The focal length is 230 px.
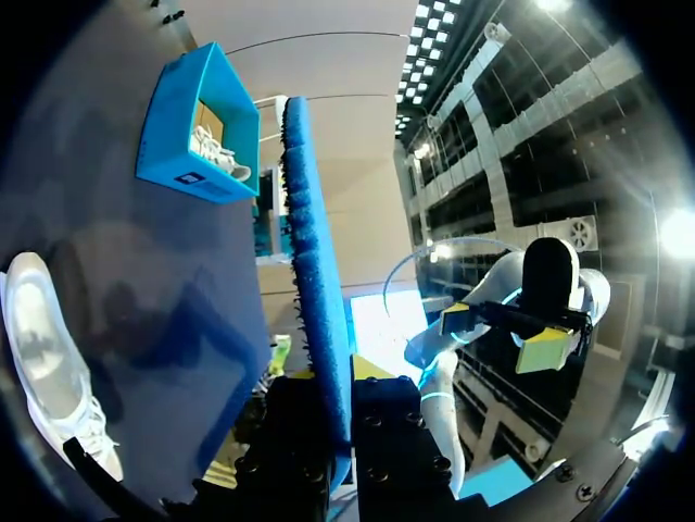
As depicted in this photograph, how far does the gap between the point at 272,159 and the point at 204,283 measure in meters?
2.30

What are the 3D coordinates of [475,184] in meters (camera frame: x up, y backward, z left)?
(1.885, -4.440, -2.985)

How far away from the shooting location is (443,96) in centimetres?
433.0

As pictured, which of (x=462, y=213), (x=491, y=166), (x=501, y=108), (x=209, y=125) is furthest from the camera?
(x=462, y=213)

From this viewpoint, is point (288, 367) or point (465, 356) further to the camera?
point (465, 356)

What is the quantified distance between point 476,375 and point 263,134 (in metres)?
6.75

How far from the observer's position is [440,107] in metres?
4.66

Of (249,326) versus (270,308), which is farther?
(270,308)

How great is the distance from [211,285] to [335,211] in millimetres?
2028

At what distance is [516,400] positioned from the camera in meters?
3.43

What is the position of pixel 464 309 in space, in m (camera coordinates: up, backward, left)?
(-0.042, -0.199, -0.116)

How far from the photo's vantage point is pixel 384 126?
2.26 metres

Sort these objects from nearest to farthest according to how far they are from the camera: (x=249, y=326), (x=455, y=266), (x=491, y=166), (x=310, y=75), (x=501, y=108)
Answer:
(x=249, y=326)
(x=310, y=75)
(x=501, y=108)
(x=491, y=166)
(x=455, y=266)

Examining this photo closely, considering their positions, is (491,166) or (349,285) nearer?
(349,285)

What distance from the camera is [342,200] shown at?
2.48m

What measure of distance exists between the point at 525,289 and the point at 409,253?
7.513 ft

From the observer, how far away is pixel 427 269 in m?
6.67

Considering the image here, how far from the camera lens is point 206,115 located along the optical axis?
1.576 feet

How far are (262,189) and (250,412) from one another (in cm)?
201.7

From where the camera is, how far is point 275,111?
187.5 cm

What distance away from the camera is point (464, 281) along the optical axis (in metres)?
5.36

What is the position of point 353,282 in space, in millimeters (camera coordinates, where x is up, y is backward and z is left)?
(-162, -2360, -85)

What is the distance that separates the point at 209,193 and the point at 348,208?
2072 millimetres
